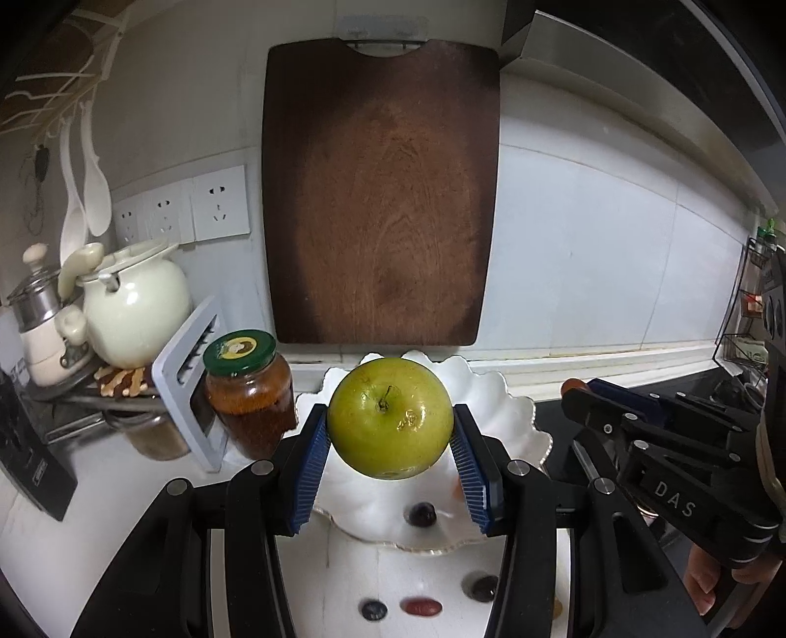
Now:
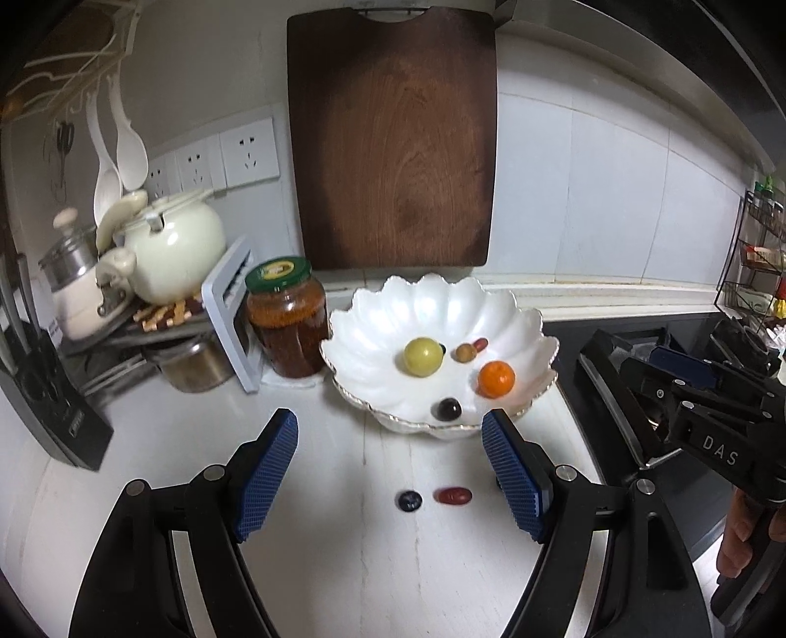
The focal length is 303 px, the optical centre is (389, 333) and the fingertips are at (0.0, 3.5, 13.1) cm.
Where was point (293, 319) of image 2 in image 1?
[253, 407]
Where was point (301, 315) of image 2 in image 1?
[262, 403]
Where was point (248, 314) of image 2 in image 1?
[207, 394]
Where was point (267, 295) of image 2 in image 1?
[224, 379]
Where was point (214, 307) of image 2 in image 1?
[166, 389]
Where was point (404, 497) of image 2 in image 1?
[367, 607]
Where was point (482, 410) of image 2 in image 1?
[458, 515]
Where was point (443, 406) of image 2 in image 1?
[417, 511]
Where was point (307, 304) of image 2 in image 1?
[270, 388]
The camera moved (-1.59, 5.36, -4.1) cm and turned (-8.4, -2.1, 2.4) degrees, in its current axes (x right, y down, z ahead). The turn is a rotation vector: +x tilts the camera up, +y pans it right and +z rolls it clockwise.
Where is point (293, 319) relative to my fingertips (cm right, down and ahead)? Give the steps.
Same point in image 1: (253, 407)
Lens distortion: too large to triangulate
Depth ≈ 33.2 cm
Right of the camera ≈ -10.9 cm
Down from the camera ≈ -1.6 cm
Offset = (right, down, depth) - fingertips = (-10.9, -1.6, 33.2) - (0.0, 3.5, 13.1) = (-10.9, -5.1, 20.1) cm
Between the fingers? no
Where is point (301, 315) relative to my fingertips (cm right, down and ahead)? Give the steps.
Same point in image 1: (262, 403)
Lens distortion: too large to triangulate
Depth ≈ 33.6 cm
Right of the camera ≈ -10.1 cm
Down from the camera ≈ -2.1 cm
Offset = (right, down, depth) - fingertips = (-10.1, -2.1, 33.6) - (0.0, 3.5, 13.1) = (-10.1, -5.6, 20.5) cm
Between the fingers? no
